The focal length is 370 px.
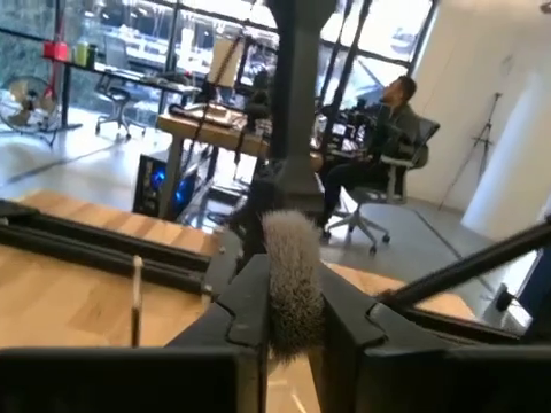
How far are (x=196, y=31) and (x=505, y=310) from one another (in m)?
3.588

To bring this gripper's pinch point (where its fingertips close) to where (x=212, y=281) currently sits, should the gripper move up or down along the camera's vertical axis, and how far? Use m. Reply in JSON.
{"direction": "down", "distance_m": 0.073}

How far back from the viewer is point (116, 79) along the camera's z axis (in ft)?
11.619

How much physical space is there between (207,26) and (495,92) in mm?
3148

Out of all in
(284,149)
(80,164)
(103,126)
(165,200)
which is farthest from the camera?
(103,126)

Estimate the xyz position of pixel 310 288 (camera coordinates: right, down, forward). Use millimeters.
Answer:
(8, 19, 86)

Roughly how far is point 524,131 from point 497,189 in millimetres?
655

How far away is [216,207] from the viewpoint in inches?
98.03

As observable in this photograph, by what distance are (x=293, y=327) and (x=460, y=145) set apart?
485.3cm

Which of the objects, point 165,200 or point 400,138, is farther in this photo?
point 400,138

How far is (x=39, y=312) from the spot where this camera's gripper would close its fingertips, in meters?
0.360

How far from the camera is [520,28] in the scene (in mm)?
3963

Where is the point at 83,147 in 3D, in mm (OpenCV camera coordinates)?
(-1922, -590, 3594)

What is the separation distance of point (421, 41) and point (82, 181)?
3673mm

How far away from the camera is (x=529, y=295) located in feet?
8.706

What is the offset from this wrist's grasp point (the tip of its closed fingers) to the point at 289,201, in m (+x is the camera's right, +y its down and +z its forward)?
(0.012, -0.026, 0.301)

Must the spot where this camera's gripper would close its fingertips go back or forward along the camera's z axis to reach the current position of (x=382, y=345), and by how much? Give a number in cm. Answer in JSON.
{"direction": "back", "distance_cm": 5.1}

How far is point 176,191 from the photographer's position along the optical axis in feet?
6.375

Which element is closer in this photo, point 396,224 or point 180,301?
point 180,301

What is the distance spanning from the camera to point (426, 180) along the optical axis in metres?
4.573

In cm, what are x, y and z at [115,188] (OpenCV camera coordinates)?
(-126.7, -14.0, 286.4)

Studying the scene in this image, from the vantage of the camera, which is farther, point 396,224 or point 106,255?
point 396,224

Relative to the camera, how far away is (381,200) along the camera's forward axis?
2929 millimetres

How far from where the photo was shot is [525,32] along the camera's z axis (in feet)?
13.033

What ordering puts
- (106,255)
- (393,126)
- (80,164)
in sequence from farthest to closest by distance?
(80,164) → (393,126) → (106,255)

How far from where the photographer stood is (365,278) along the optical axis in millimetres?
617

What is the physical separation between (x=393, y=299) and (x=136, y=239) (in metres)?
0.352
